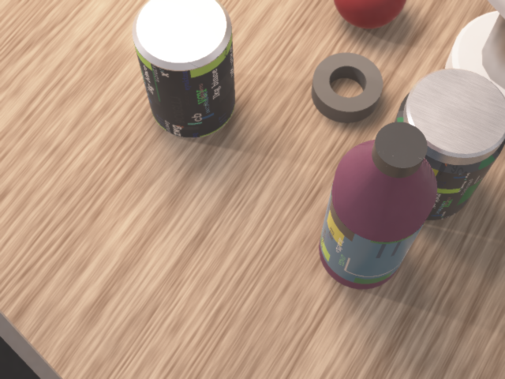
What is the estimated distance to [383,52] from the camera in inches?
25.46

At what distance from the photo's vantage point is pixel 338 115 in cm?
60.7

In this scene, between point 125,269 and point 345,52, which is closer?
point 125,269

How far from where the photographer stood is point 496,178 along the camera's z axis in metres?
0.593

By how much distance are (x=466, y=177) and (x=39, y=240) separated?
0.333m

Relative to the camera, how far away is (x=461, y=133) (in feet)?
1.587

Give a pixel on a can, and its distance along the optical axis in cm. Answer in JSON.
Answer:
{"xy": [186, 64], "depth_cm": 51.2}

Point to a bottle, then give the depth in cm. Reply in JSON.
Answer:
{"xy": [377, 207], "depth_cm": 43.3}

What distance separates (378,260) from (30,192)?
0.292 m

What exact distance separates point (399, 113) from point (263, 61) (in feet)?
0.570

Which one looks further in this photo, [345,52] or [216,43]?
[345,52]

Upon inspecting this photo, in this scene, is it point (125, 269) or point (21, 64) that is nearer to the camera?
point (125, 269)

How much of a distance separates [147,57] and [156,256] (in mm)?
157

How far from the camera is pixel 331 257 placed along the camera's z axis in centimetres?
52.7

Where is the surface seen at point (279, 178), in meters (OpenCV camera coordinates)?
(0.023, -0.010, 0.595)

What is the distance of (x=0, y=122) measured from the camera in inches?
24.32

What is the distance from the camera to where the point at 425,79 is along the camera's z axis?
50.2cm

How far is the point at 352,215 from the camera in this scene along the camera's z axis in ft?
1.460

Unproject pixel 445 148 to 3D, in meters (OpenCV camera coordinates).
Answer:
(0.130, -0.028, 0.479)
